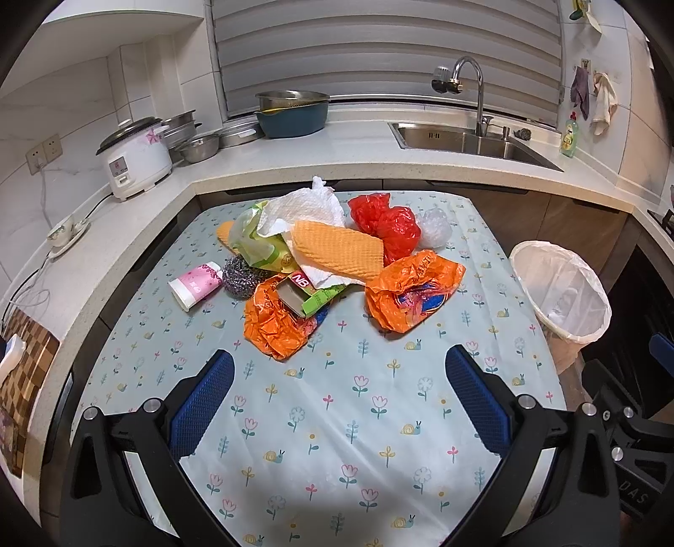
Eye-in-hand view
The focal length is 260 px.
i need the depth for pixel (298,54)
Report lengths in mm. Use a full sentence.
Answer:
The depth of pixel (298,54) is 794 millimeters.
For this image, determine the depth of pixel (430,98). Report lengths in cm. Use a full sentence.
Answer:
In camera coordinates, pixel (430,98) has a depth of 89.1 centimeters.
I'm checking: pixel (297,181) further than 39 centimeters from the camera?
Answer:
yep
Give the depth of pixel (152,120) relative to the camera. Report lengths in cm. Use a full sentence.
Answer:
The estimated depth of pixel (152,120) from the camera is 55.3 centimeters.
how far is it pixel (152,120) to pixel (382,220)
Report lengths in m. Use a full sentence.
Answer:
The 3D distance between pixel (152,120) and pixel (382,220) comes to 0.784 meters.
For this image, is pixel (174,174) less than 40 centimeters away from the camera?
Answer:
nope
